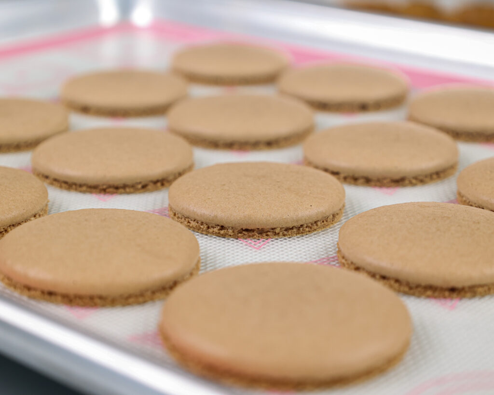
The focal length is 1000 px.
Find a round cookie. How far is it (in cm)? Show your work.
Pixel: (285, 326)
Edges: (161, 321), (410, 328)
Span in the image = √((410 − 161)² + (328 − 321)²) = 249 px
Real span ≈ 4.5 cm
Distance from the camera = focal length × real span / span in the image = 1000 × 4.5 / 249 = 18.1 cm
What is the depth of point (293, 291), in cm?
18.8
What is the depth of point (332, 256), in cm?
21.8
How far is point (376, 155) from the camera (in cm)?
25.5
